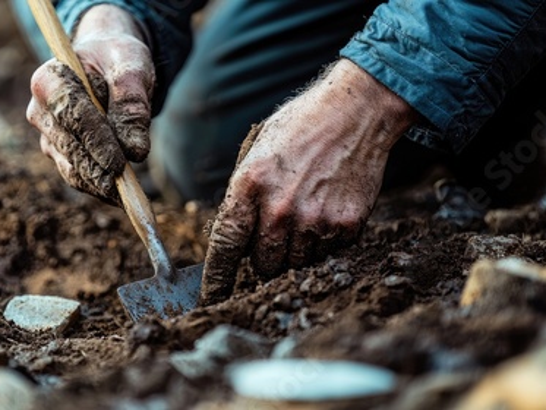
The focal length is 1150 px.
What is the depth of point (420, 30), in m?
0.96
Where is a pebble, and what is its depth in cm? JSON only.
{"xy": [309, 379], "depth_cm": 68.9}
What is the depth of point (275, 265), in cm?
96.1
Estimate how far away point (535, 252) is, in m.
0.93
